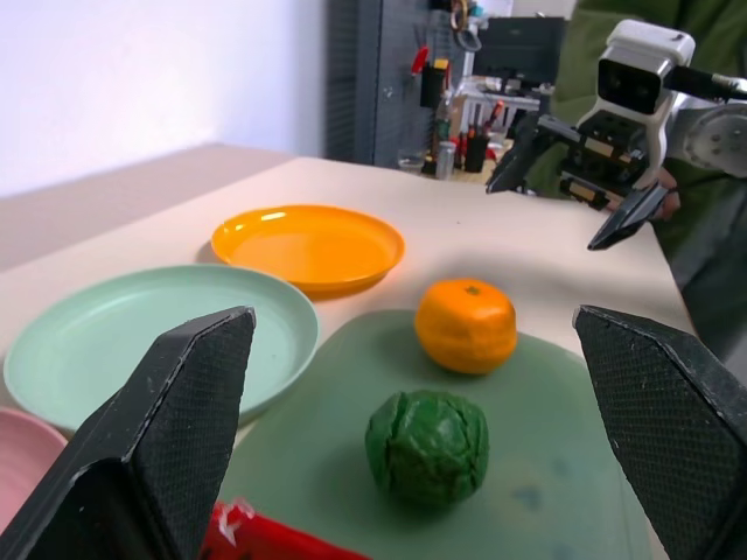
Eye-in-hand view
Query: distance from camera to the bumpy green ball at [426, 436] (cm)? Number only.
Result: 21
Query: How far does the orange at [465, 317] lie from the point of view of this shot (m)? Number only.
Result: 0.30
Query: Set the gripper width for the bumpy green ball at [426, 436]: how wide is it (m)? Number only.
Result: 0.06
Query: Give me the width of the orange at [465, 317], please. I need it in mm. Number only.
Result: 67
